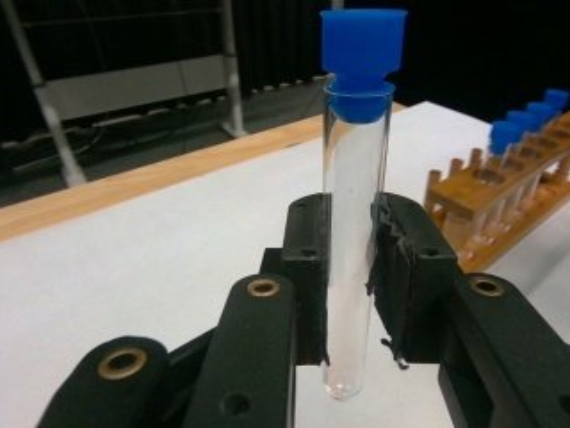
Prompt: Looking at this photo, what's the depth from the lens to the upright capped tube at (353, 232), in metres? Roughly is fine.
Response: The upright capped tube at (353, 232) sits about 0.08 m away.

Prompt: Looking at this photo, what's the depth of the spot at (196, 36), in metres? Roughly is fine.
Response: The spot at (196, 36) sits about 1.88 m away.

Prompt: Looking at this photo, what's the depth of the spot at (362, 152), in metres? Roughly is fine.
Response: The spot at (362, 152) sits about 0.07 m away.

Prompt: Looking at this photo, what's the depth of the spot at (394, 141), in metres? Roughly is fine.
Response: The spot at (394, 141) sits about 0.50 m away.

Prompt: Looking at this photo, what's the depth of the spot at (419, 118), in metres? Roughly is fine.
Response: The spot at (419, 118) sits about 0.57 m away.

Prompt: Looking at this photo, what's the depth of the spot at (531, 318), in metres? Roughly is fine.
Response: The spot at (531, 318) sits about 0.06 m away.

